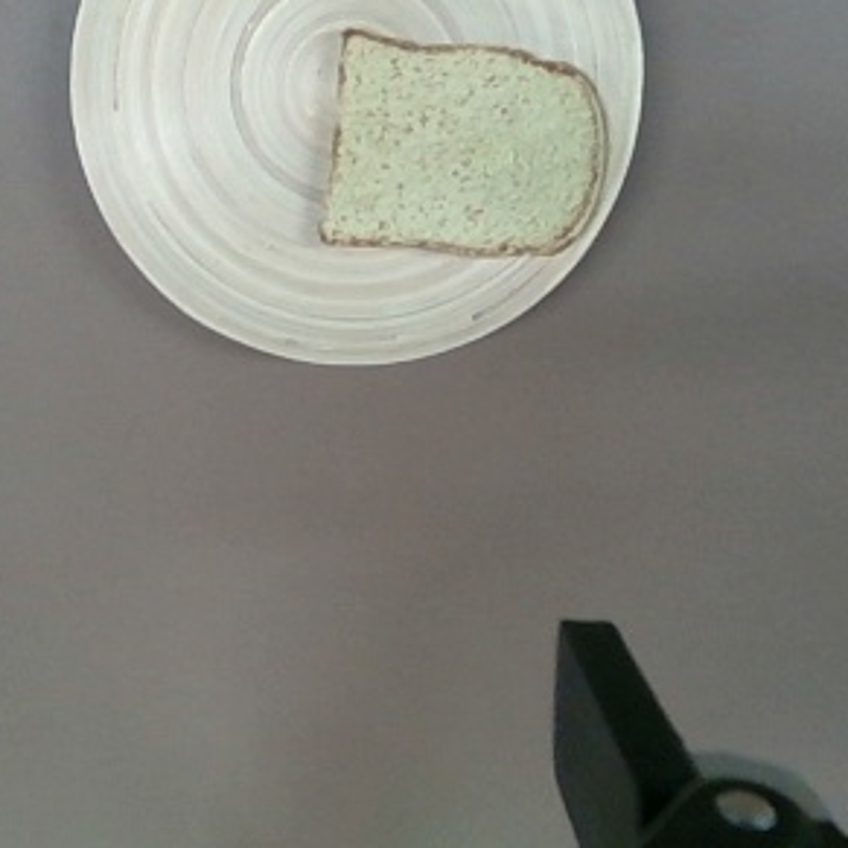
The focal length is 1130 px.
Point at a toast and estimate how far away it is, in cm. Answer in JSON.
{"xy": [464, 147], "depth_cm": 60.2}
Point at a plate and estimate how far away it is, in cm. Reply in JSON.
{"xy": [217, 103], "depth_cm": 63.3}
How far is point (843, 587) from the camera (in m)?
0.678
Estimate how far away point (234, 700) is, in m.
0.710
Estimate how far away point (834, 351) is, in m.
0.653
